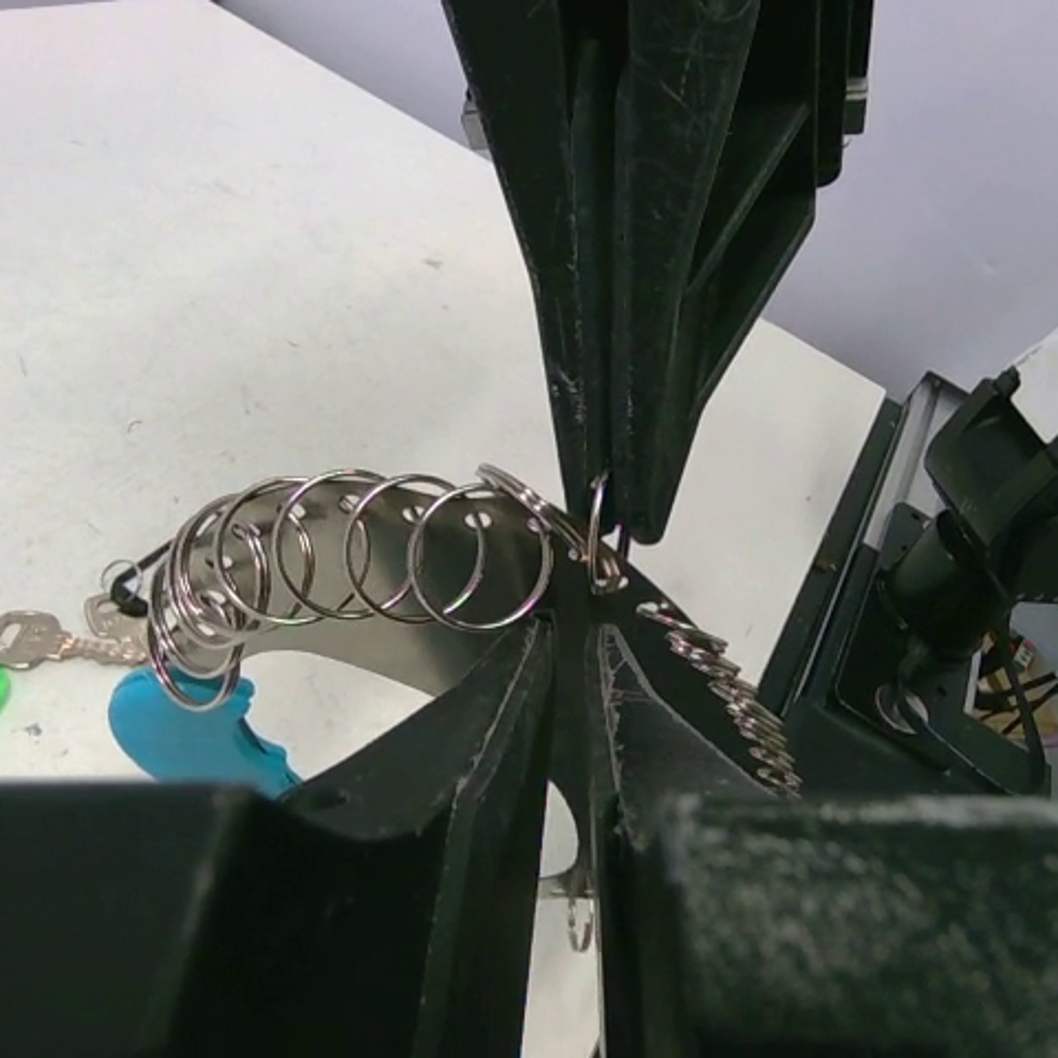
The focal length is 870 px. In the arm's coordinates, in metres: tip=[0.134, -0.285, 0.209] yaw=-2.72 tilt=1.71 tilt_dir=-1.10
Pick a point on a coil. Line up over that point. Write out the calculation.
Coil: at (702, 649)
Going straight down, the gripper lands at: (568, 638)
Error right in the image ≈ 0.024 m
Error up in the image ≈ 0.003 m
Image right, in the arm's axes = (cos(yaw), sin(yaw)) = (cos(-2.72), sin(-2.72)) = (-0.912, -0.409)
Image up, in the arm's axes = (-sin(yaw), cos(yaw)) = (0.409, -0.912)
Move = error right × image right + error up × image up = 0.024 × (-0.912, -0.409) + 0.003 × (0.409, -0.912) = (-0.021, -0.013) m
Target = tip + move = (0.134, -0.285) + (-0.021, -0.013) = (0.113, -0.298) m
Distance to move = √((-0.021)² + (-0.013)²) = 0.025 m
Lined up already (within 0.02 m)? 0.025 ≥ 0.02, so no
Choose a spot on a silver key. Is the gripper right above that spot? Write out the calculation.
Silver key: at (25, 638)
Going straight down, the gripper lands at: (568, 638)
Error right in the image ≈ -0.153 m
Error up in the image ≈ 0.108 m
Image right, in the arm's axes = (cos(yaw), sin(yaw)) = (cos(-2.72), sin(-2.72)) = (-0.912, -0.409)
Image up, in the arm's axes = (-sin(yaw), cos(yaw)) = (0.409, -0.912)
Move = error right × image right + error up × image up = -0.153 × (-0.912, -0.409) + 0.108 × (0.409, -0.912) = (0.184, -0.036) m
Target = tip + move = (0.134, -0.285) + (0.184, -0.036) = (0.318, -0.321) m
Distance to move = √(0.184² + (-0.036)²) = 0.187 m
Lined up (within 0.02 m)? 0.187 ≥ 0.02, so no
